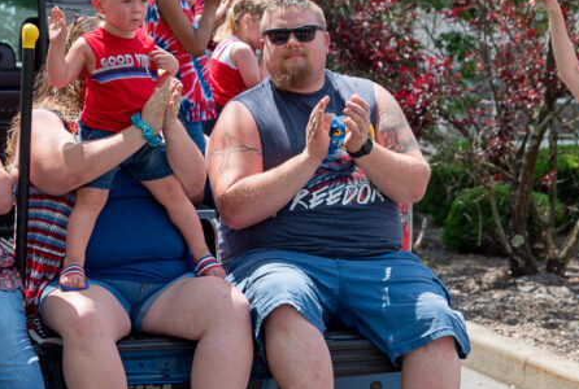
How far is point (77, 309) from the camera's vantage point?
165 inches

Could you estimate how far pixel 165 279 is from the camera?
4588 mm

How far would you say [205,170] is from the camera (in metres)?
4.72

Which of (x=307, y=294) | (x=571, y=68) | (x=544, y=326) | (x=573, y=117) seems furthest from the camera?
(x=573, y=117)

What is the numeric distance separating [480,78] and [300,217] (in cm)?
485

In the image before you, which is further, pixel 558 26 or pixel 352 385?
pixel 558 26

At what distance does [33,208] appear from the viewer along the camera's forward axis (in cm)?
453

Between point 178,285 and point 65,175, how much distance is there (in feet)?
1.77

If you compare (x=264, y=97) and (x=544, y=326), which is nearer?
(x=264, y=97)

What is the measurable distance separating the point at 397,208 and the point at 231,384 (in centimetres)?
106

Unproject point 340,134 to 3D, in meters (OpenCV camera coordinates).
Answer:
(0.18, -0.22, 4.70)

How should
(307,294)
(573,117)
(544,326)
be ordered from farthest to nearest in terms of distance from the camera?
1. (573,117)
2. (544,326)
3. (307,294)

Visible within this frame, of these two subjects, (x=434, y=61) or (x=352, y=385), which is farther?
(x=434, y=61)

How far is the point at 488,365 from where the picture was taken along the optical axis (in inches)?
308

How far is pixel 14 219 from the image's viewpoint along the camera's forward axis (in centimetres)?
474

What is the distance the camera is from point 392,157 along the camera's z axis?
186 inches

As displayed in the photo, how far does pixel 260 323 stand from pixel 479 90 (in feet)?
17.5

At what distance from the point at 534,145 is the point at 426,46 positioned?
1.14m

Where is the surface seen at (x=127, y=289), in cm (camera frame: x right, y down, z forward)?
(-56, 33, 451)

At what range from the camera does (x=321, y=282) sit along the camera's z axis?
15.1 ft

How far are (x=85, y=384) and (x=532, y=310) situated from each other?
17.5ft

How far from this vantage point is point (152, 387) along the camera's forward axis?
438 centimetres

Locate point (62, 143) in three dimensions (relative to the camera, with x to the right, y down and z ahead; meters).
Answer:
(-0.78, -0.18, 4.49)
